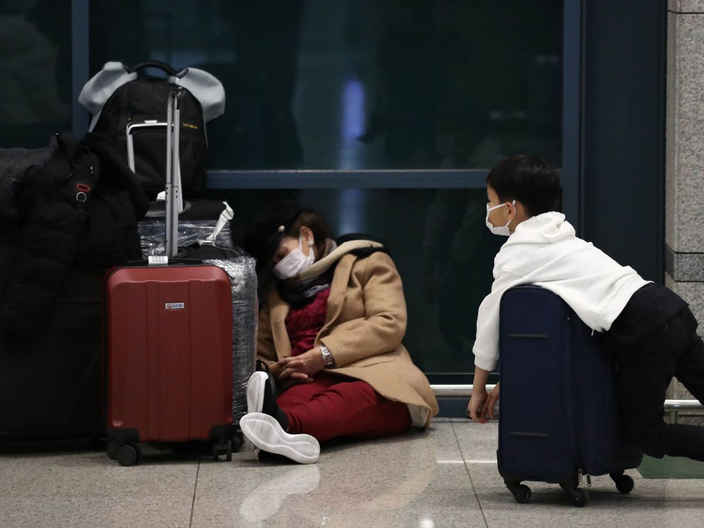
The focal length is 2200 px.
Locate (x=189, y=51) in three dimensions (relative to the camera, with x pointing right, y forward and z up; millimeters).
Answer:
(-679, 9168, 885)

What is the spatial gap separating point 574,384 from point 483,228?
119 inches

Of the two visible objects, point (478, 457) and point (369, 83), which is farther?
point (369, 83)

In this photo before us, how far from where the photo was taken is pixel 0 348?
25.3ft

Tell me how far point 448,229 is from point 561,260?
2949mm

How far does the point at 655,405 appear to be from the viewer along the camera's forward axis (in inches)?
250

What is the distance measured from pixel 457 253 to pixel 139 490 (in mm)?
2904

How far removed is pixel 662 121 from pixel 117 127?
2.26 metres

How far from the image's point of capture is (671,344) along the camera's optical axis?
20.8ft

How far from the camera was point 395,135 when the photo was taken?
30.5ft

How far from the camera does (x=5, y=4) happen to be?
29.8 ft

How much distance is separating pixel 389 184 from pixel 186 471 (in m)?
2.22

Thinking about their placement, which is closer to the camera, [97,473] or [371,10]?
[97,473]

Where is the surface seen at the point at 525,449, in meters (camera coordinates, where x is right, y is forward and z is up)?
(0.51, 6.48, -0.55)

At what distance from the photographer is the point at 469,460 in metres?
7.69

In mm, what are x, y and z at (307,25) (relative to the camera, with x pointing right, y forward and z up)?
(-186, 9196, 1000)

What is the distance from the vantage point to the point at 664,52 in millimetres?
9001

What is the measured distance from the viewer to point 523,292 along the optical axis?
645 cm

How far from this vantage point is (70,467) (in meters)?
7.47

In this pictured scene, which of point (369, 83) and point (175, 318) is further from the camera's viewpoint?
point (369, 83)

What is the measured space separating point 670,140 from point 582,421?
107 inches
